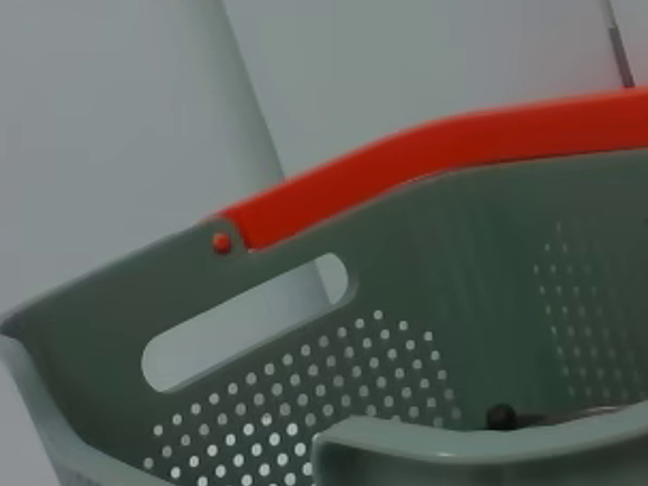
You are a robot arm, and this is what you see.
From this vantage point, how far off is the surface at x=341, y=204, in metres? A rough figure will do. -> 0.61m
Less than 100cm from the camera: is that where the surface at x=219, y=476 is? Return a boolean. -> true
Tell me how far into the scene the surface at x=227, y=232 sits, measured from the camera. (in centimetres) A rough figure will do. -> 59cm
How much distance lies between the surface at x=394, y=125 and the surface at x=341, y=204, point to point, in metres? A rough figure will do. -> 0.14m
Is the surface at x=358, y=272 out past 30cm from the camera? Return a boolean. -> true
